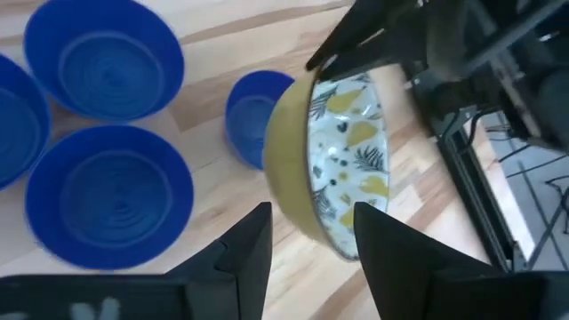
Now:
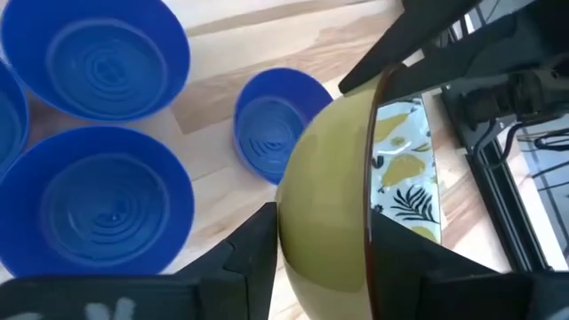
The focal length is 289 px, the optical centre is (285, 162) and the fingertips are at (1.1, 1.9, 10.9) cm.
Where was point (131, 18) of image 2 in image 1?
[130, 30]
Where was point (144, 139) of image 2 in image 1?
[147, 135]
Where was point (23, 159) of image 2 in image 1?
[46, 156]
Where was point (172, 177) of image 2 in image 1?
[172, 169]
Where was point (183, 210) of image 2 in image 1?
[184, 198]
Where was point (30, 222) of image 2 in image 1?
[53, 210]
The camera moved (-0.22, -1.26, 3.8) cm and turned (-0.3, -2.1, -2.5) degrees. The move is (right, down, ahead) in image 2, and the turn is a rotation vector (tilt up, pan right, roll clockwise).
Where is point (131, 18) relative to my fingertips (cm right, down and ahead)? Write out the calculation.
In image 1: (130, 30)
Lens distortion: small
With the camera's turn undone = (130, 30) rotated by (0.3, 2.1, 2.5) degrees = (149, 24)
Parallax in x = 149 - 131 = 18 px
Pixels from centre = 149 - 285 = -136 px
Depth = (focal length * move right - pixels from centre * move ahead) / parallax = (289 * (-0.22) - (-136) * 3.8) / 18 = (-63.58 - (-516.8)) / 18 = 453.22 / 18 = 25.2 cm
Right of the camera: about -13.6 cm
Down from the camera: about -12.7 cm
From the fingertips = (right, down, depth) - fingertips = (-13.6, -12.7, 25.2) - (1.1, 1.9, 10.9) = (-14.7, -14.6, 14.3) cm
Between the fingers? no
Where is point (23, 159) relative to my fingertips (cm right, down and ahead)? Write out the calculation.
In image 1: (46, 156)
Lens distortion: small
With the camera's turn undone = (46, 156) rotated by (0.3, 2.1, 2.5) degrees = (64, 145)
Parallax in x = 64 - 23 = 41 px
Pixels from centre = 64 - 285 = -221 px
Depth = (focal length * move right - pixels from centre * move ahead) / parallax = (289 * (-0.22) - (-221) * 3.8) / 41 = (-63.58 - (-839.8)) / 41 = 776.22 / 41 = 18.9 cm
Right of the camera: about -17.4 cm
Down from the camera: about -0.2 cm
From the fingertips = (right, down, depth) - fingertips = (-17.4, -0.2, 18.9) - (1.1, 1.9, 10.9) = (-18.5, -2.1, 8.0) cm
Between the fingers? no
